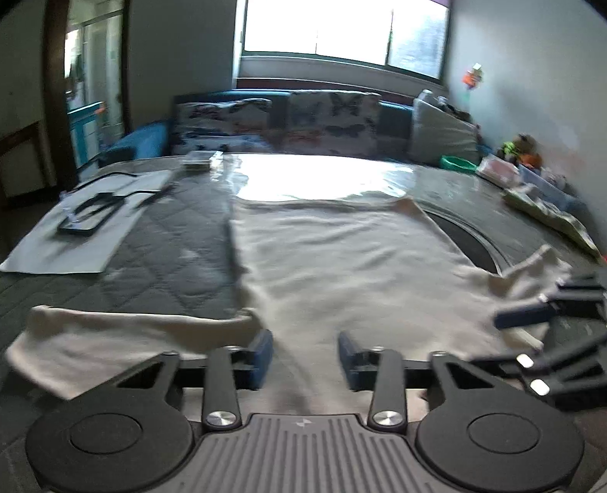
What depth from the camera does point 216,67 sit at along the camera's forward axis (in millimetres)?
1610

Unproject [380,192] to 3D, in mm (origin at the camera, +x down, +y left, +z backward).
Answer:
(-93, -130, -471)

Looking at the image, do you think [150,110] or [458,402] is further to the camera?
[150,110]

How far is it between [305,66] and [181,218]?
2.402m

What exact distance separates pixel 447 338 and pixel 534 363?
10.0 centimetres

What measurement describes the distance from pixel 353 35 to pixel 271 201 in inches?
106.84

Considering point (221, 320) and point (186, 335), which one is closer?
point (186, 335)

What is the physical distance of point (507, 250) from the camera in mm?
364

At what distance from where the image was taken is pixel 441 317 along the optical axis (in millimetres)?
238

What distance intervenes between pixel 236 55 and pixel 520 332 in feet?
7.191

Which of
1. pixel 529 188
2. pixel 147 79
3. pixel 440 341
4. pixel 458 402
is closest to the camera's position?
pixel 458 402

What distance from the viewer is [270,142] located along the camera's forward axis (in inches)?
67.90

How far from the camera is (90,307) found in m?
0.208

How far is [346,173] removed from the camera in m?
0.530

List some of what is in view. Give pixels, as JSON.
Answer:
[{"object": "black looped cable", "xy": [87, 216]}]

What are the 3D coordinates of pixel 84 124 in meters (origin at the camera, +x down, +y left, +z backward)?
(-1.388, 2.382, -2.230)

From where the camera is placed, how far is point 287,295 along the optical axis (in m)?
0.244

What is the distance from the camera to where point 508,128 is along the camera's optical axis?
172.4 centimetres
